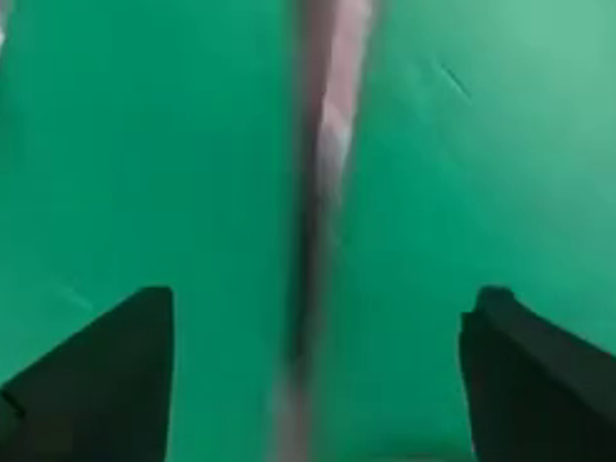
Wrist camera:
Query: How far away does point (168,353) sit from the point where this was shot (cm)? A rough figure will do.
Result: Approx. 9 centimeters
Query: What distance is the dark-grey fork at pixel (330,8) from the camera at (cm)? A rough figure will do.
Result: Approx. 14 centimeters
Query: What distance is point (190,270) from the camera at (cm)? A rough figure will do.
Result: Approx. 15 centimeters
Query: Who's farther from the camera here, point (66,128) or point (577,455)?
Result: Point (66,128)
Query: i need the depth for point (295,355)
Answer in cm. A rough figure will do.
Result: Approx. 15 centimeters
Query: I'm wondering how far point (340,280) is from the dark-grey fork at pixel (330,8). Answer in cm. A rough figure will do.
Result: Approx. 5 centimeters
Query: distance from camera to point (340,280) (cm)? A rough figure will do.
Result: Approx. 15 centimeters
